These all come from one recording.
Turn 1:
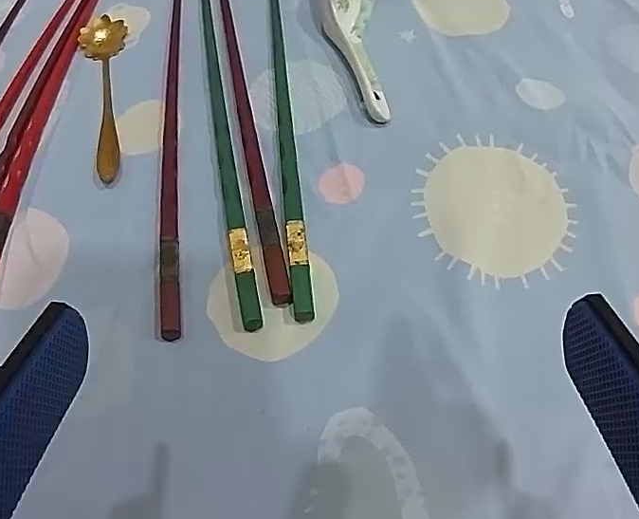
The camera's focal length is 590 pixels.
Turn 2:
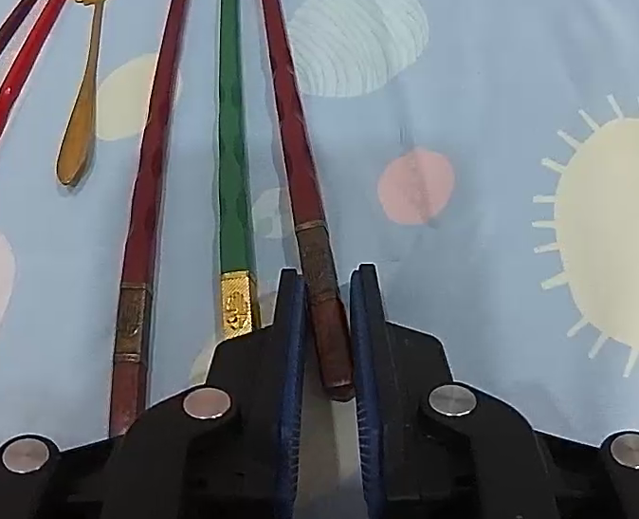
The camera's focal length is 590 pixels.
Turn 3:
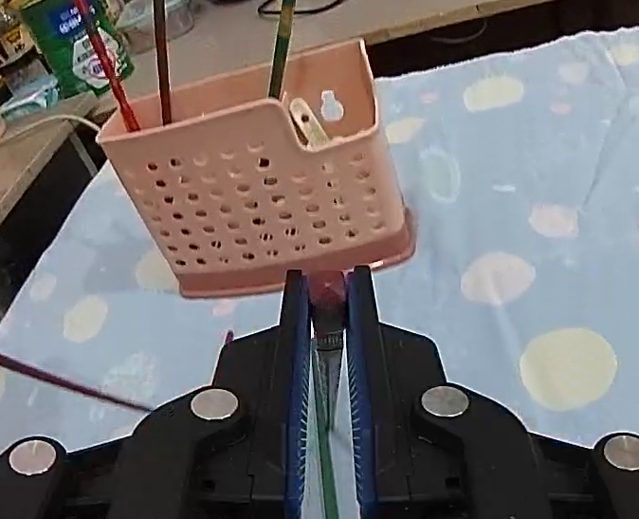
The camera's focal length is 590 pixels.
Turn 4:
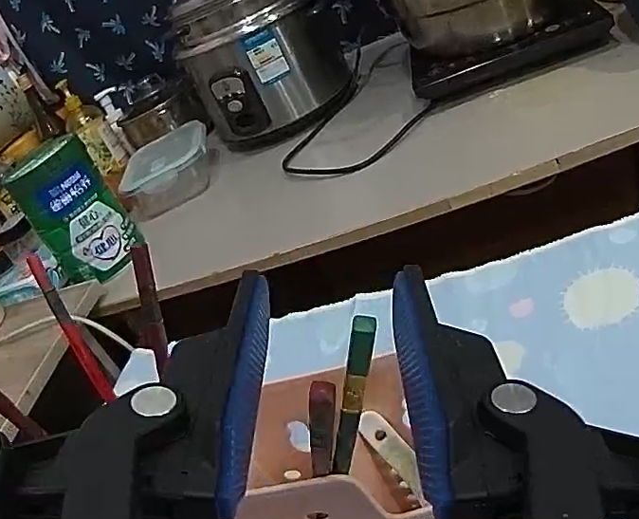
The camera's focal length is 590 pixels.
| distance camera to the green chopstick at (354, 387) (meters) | 0.182 |
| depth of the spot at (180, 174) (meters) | 0.842 |
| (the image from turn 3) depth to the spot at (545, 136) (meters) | 0.454 |
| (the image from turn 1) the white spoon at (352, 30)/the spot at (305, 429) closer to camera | spot at (305, 429) |
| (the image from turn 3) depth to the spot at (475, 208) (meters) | 0.421 |
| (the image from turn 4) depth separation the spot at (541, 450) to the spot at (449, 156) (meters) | 0.557 |
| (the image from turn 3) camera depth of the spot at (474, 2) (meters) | 0.642 |
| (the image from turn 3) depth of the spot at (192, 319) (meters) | 0.436 |
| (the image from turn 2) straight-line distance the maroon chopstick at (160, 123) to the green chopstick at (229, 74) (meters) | 0.025 |
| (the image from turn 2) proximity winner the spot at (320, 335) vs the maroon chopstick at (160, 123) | spot at (320, 335) |
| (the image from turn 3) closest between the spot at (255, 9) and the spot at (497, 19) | spot at (497, 19) |
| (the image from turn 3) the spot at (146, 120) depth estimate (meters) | 0.412 |
